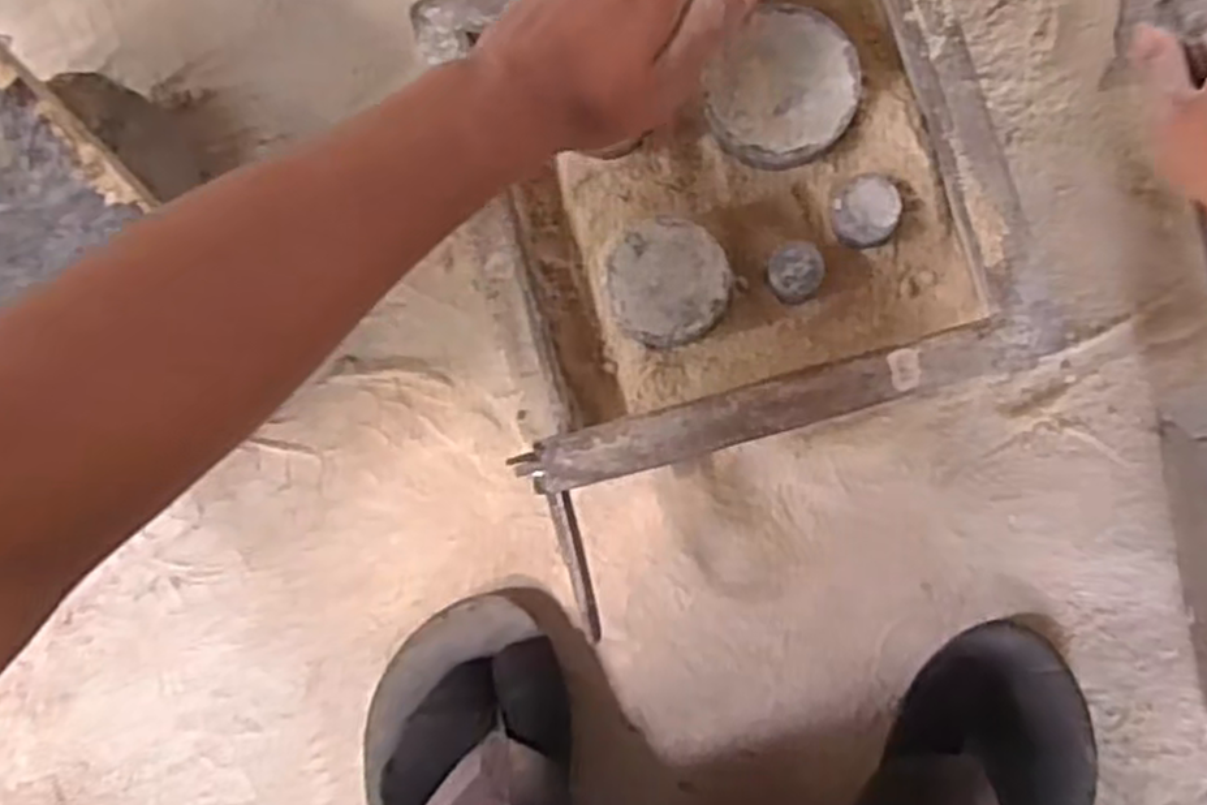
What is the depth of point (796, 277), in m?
0.451
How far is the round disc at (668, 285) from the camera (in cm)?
46.4
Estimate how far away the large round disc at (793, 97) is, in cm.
47.3
